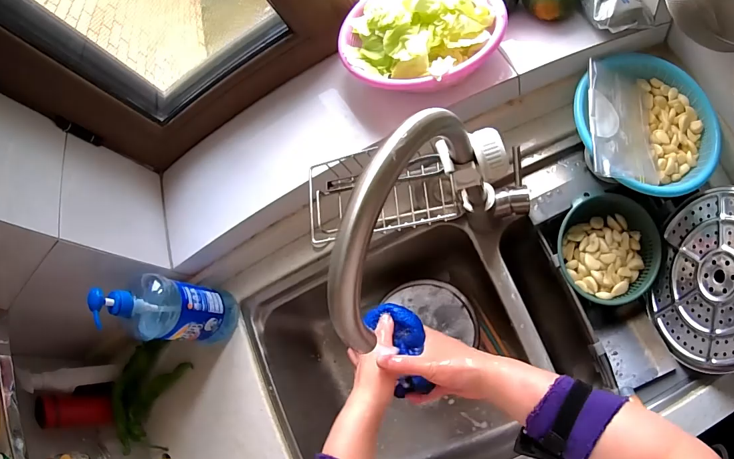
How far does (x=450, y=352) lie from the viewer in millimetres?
418

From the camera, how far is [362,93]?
1.968 feet

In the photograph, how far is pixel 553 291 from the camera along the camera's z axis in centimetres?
73.7

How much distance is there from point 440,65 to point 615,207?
1.170 ft

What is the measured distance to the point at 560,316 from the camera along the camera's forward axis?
70.7cm

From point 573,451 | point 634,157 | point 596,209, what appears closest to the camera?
point 573,451

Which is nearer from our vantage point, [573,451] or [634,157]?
[573,451]

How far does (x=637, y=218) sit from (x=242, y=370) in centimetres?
69.5

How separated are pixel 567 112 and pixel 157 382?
34.48 inches

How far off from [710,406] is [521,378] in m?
0.327

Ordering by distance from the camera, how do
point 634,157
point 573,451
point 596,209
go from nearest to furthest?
point 573,451
point 634,157
point 596,209

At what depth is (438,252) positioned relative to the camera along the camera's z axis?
0.806 m

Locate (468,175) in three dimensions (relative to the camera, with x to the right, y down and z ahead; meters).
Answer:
(0.105, -0.058, 0.424)

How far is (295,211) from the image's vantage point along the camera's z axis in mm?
620

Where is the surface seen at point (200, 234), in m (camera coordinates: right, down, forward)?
(-0.271, 0.001, 0.633)

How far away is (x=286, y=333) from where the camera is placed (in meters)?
0.712

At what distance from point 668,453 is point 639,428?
3.8cm

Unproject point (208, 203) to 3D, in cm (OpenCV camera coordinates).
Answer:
(-26.2, -4.9, 64.6)

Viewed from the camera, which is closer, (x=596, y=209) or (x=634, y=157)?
(x=634, y=157)

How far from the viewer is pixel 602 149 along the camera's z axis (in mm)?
472

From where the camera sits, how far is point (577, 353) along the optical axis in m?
0.663

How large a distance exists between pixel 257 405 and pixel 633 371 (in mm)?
588
